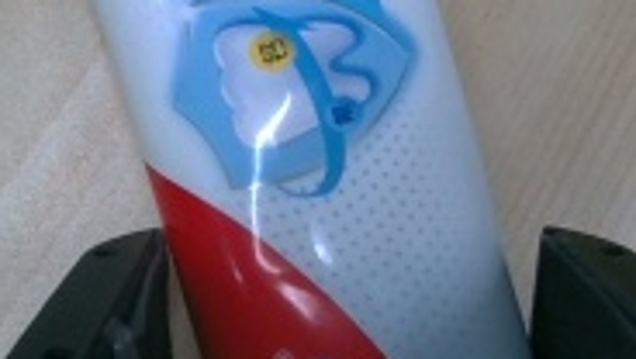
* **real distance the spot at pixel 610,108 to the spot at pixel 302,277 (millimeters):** 71
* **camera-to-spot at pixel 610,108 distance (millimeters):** 132
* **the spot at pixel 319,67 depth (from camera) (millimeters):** 97
